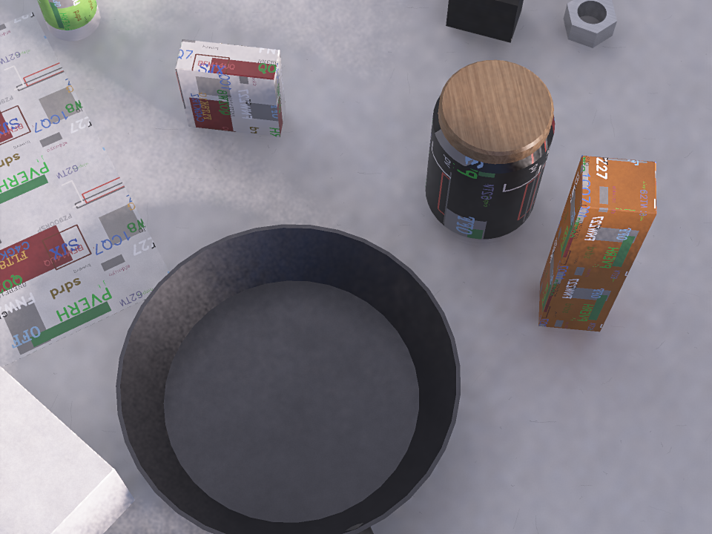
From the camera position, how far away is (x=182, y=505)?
0.775 metres

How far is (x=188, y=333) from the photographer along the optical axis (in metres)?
0.867

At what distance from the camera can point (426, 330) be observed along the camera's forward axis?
843 millimetres

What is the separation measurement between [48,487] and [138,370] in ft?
0.380

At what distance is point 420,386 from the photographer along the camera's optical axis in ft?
2.775

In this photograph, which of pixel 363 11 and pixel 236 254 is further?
pixel 363 11

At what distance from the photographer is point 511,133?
801 mm

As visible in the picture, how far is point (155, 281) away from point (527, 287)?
0.285m

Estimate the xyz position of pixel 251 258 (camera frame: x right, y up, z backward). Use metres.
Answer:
(-0.079, 0.006, -0.870)

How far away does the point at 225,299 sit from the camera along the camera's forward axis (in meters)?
0.879

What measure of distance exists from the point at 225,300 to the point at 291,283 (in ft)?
0.168

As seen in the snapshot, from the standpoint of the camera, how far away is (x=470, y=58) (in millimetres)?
982

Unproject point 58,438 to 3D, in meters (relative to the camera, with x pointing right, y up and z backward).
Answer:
(-0.194, -0.112, -0.755)

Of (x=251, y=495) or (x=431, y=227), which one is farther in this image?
(x=431, y=227)

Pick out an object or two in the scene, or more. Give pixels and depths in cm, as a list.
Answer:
- pan (288,383): 84.9 cm

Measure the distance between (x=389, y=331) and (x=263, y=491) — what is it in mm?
151

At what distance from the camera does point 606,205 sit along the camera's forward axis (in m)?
0.708
